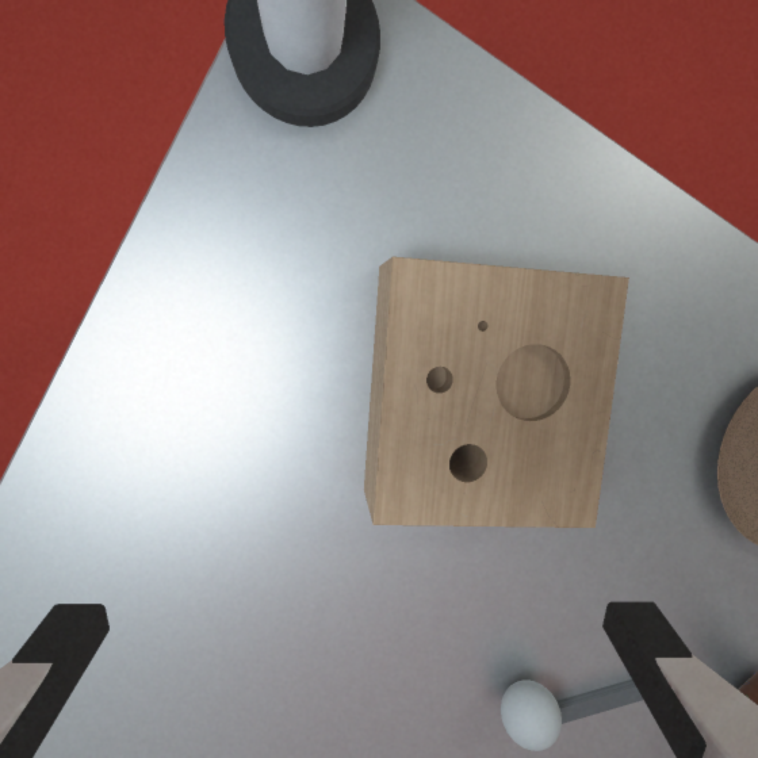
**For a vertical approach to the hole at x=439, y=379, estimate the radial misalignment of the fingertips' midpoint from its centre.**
6.6 centimeters

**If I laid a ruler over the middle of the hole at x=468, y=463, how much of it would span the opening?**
2.4 centimeters

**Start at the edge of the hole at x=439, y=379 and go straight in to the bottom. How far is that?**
1.5 centimeters

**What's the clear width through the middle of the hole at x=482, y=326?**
0.6 centimeters

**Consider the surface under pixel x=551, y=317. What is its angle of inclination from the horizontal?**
0 deg

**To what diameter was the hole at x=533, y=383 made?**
4.6 centimeters

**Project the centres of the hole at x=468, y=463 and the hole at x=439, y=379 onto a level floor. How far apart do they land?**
5.3 centimeters

